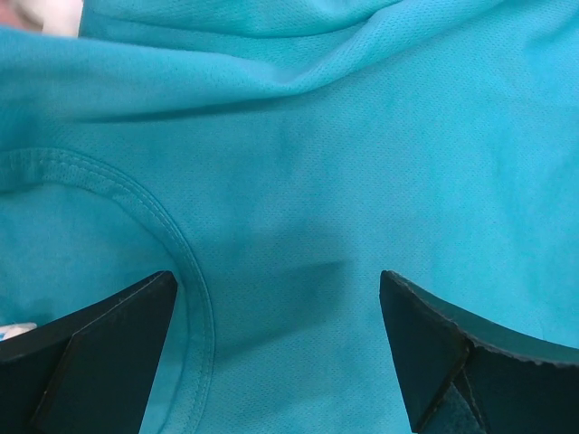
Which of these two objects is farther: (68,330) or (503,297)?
(503,297)

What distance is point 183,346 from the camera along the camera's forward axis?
151 mm

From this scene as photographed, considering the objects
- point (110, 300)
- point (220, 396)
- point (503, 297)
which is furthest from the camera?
point (503, 297)

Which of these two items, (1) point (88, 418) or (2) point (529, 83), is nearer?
(1) point (88, 418)

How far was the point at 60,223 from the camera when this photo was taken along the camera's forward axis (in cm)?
13.4

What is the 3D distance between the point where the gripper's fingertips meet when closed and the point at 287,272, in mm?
10

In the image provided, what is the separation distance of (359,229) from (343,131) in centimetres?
4.5

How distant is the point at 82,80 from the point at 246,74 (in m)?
0.06

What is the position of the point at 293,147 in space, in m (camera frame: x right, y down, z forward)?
(-0.001, -0.031, 0.153)

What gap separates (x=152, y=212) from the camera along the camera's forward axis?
0.14m

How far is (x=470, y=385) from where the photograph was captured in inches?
2.92

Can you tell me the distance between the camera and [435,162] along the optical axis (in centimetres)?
16.8

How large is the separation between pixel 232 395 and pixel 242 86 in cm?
13.1

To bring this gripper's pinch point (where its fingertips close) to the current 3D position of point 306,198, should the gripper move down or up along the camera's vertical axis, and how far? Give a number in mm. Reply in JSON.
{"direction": "up", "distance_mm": 34}

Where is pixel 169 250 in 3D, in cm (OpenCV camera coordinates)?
(-5.1, 1.3, 14.3)

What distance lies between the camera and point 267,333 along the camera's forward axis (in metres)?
0.16

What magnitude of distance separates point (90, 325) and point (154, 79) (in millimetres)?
89

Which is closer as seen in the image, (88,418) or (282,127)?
(88,418)

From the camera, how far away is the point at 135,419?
111 mm

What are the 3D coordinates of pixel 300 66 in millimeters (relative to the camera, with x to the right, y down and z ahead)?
(2, -65, 149)

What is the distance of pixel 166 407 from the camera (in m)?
0.15

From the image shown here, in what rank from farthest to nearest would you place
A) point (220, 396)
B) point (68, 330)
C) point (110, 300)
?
point (220, 396), point (110, 300), point (68, 330)

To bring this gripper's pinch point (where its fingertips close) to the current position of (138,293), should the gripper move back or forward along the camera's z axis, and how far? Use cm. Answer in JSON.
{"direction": "back", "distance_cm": 3.4}

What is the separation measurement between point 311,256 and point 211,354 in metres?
0.06

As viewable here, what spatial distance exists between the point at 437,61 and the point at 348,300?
4.72 inches

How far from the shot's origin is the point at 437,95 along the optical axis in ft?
0.55

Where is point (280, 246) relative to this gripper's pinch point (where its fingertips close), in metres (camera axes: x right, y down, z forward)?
(0.002, -0.013, 0.006)
